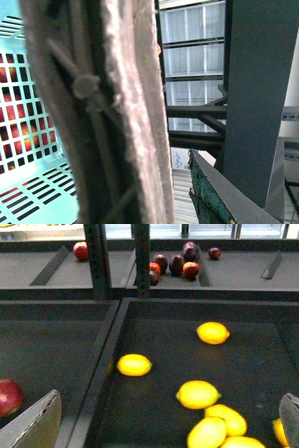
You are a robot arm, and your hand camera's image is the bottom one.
Measured from the camera, the lemons at pixel (197, 394) is 59 cm away.
The real-world length of the lemons at pixel (197, 394) comes to approximately 10 cm.
The lemons at pixel (197, 394) has a width of 6 cm.
